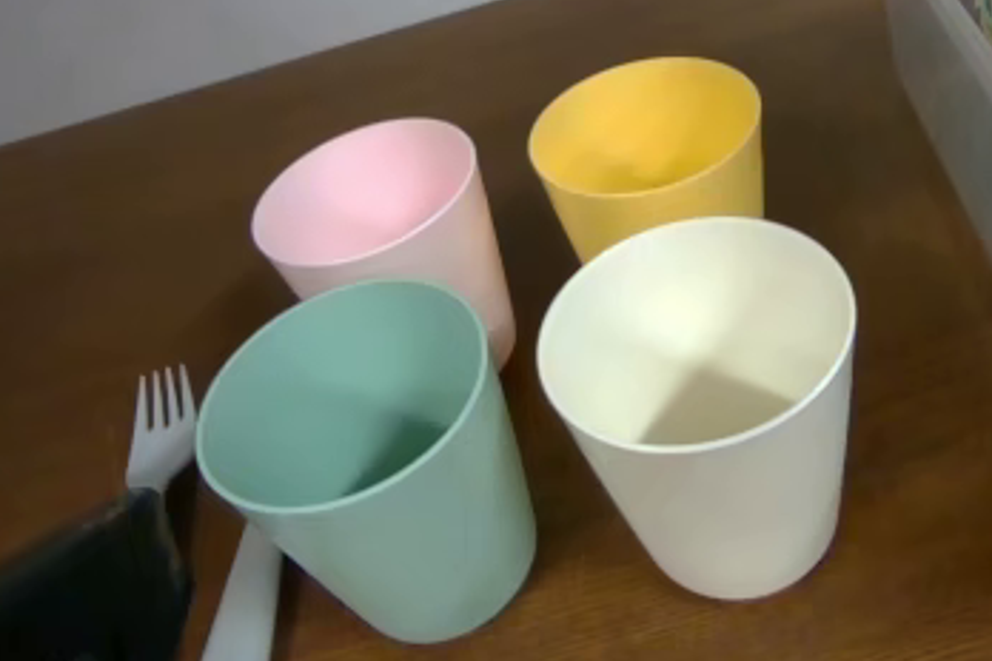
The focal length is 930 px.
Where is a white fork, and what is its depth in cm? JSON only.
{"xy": [163, 414], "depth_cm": 36.3}
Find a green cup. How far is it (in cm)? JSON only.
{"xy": [360, 457], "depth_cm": 29.0}
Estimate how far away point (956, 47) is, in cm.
28.5
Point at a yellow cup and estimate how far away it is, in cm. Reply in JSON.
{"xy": [645, 138], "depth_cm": 33.6}
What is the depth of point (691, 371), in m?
0.274
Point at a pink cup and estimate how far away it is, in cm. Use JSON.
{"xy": [374, 209], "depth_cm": 34.0}
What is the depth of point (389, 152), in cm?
33.3
